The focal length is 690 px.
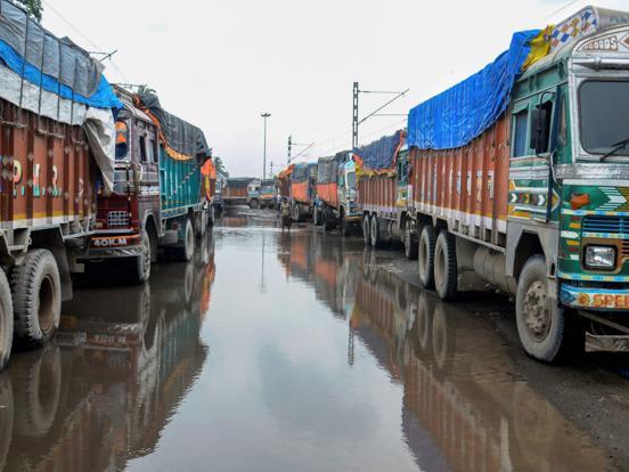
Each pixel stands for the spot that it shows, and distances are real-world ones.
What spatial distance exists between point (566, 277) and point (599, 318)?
54 centimetres

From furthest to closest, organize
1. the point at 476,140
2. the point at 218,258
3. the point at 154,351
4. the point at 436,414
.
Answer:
the point at 218,258
the point at 476,140
the point at 154,351
the point at 436,414

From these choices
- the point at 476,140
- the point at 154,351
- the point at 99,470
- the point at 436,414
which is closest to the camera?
the point at 99,470

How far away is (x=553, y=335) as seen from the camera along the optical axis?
21.8 feet

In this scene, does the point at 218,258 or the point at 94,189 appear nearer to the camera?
the point at 94,189

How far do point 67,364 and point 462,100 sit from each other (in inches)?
266

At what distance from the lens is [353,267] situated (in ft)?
53.7

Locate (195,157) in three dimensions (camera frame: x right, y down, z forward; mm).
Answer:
(-3256, -2134, 18992)

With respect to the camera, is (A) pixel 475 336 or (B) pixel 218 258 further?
(B) pixel 218 258

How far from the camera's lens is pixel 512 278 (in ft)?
26.5

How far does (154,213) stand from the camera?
13.0m

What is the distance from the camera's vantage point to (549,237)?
6.51m

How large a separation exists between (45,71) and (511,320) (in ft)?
22.0

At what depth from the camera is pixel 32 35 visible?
705cm

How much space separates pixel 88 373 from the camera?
6.73 meters

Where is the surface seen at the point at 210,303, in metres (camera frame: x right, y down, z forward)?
(-1.63, 1.06, 10.89)

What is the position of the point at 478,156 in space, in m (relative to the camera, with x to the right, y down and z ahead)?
(2.24, -1.08, 9.50)

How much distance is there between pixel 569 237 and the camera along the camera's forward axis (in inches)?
242

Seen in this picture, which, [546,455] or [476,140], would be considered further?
[476,140]

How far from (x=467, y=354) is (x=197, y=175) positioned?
13.4m

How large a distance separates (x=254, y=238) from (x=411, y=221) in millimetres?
10949

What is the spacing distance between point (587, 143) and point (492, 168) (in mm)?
2494

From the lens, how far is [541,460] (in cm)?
468
